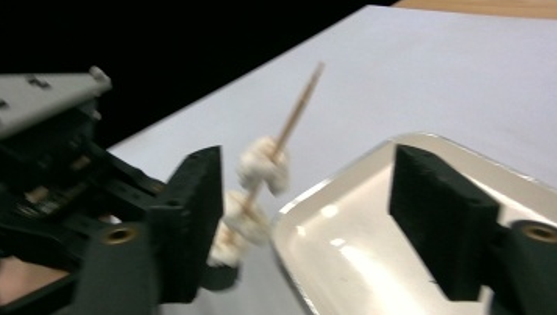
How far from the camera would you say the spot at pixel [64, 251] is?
167 mm
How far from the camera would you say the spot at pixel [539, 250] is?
62 mm
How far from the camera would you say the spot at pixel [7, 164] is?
157 mm
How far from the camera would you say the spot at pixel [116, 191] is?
193 mm
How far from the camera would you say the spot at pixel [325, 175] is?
296 mm
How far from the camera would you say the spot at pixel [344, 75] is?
425 mm
